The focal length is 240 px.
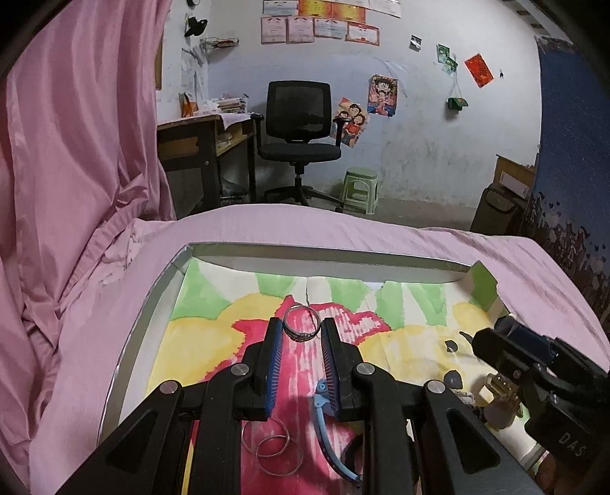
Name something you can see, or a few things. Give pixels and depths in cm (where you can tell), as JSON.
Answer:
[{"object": "silver ring", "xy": [301, 323]}, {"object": "painted tray", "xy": [214, 297], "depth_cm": 20.2}]

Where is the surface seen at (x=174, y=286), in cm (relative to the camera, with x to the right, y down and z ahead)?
(-11.5, 1.9, 19.0)

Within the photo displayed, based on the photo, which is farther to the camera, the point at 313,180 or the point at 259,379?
the point at 313,180

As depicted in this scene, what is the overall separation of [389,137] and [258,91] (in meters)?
1.132

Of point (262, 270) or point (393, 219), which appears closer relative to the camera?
point (262, 270)

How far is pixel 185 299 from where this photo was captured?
0.626 feet

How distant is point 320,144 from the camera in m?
1.418

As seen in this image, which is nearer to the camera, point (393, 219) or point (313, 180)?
point (393, 219)

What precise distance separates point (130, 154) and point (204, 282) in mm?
652

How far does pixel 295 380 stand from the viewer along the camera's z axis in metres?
0.151

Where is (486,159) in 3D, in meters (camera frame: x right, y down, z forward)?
(1.958, -1.120, 1.710)

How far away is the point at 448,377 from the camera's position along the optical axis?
0.155 meters

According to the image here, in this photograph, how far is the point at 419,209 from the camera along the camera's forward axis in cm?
193.6

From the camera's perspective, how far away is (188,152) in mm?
666

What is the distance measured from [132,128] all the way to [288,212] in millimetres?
590

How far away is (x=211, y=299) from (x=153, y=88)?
809 mm

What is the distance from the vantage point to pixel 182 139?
630 millimetres

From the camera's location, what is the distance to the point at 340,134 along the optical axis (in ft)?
4.442
